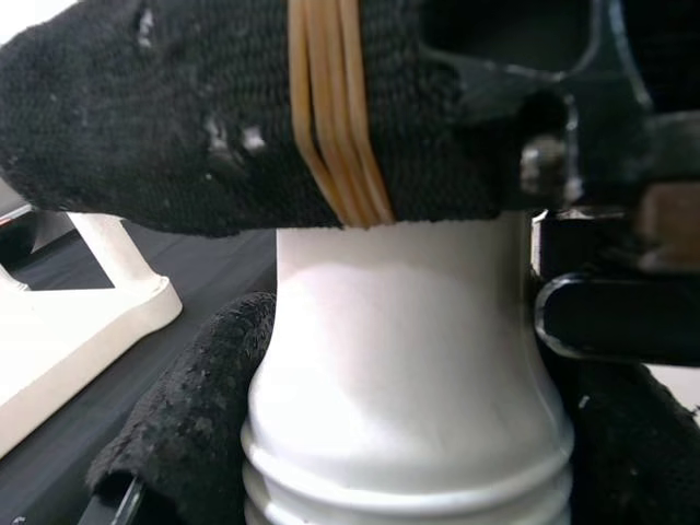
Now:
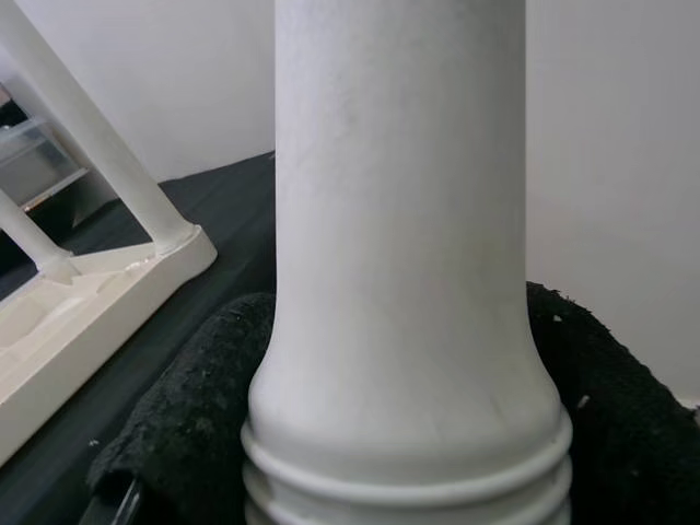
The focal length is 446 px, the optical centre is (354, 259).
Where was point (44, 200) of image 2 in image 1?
[4, 223]
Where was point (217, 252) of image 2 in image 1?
[182, 306]
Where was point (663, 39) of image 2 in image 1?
hidden
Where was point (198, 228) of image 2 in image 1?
[165, 280]
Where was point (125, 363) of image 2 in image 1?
[67, 423]
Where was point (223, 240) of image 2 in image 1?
[188, 294]
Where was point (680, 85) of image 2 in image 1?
hidden
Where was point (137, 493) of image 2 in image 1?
on the gripper
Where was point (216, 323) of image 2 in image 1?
on the gripper
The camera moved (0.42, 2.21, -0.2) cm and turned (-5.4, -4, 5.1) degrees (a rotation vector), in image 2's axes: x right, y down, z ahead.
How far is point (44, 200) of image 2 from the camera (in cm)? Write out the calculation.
Match in image 1: (4, 223)
Lens distortion: small
Corrected for the turn = (4, 223) rotated by (5.4, 4, -5.1) degrees = (46, 212)
Shift in y = 212 - 200 = 12 px
Pixels from centre = 212 - 259 = -47 px
Depth = (focal length * move down - pixels from centre * move ahead) / shift = (446 * 2.21 - (-47) * (-0.2)) / 12 = (985.66 - 9.4) / 12 = 976.26 / 12 = 81.4 cm
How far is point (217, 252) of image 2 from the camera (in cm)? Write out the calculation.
Match in image 1: (182, 306)
Lens distortion: small
Corrected for the turn = (182, 306) rotated by (5.4, 4, -5.1) degrees = (221, 276)
Shift in y = 276 - 252 = 24 px
Pixels from centre = 276 - 259 = 17 px
Depth = (focal length * move down - pixels from centre * move ahead) / shift = (446 * 2.21 - 17 * (-0.2)) / 24 = (985.66 - (-3.4)) / 24 = 989.06 / 24 = 41.2 cm
